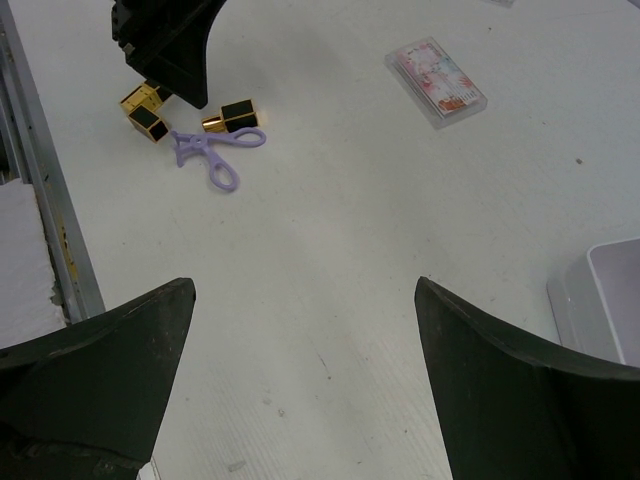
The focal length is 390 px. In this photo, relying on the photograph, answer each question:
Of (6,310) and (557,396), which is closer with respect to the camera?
(557,396)

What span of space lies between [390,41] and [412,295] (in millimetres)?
326

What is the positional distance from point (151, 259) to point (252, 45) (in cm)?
30.4

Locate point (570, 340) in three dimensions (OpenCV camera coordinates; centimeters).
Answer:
(20.0, 7.6, 31.0)

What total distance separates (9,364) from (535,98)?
50.2 centimetres

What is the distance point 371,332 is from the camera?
0.341 metres

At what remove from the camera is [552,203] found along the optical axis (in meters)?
0.378

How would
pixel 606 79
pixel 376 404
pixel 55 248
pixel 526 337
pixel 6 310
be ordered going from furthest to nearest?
pixel 606 79
pixel 55 248
pixel 6 310
pixel 376 404
pixel 526 337

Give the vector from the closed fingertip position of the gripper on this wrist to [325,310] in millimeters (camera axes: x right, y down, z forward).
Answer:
(11, 42, 203)

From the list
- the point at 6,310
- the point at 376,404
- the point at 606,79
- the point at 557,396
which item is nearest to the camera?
the point at 557,396

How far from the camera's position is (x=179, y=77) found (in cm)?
35.4

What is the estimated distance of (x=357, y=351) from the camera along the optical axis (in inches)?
13.21

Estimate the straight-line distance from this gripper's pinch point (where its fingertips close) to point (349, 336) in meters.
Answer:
0.204

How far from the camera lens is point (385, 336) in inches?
13.34

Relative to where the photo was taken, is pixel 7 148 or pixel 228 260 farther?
pixel 7 148

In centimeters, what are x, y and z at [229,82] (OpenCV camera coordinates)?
(-11.1, -19.9, 47.5)

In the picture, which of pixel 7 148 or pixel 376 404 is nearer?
pixel 376 404

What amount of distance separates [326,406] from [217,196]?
0.765 ft

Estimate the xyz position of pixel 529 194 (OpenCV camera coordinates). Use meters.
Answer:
(0.206, -0.051, 0.384)

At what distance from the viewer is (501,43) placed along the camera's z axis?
0.468 meters

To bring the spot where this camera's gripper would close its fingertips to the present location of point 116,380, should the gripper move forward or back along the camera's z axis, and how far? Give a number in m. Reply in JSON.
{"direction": "back", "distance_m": 0.054}

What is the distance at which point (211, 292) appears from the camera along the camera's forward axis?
1.204 feet

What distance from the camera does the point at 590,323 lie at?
0.282m

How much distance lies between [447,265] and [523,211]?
0.315 feet

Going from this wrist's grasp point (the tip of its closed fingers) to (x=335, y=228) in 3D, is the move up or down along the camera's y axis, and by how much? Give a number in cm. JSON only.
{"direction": "up", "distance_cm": 3.3}

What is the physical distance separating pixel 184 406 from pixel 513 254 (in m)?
0.321

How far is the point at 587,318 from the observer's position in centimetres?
28.5
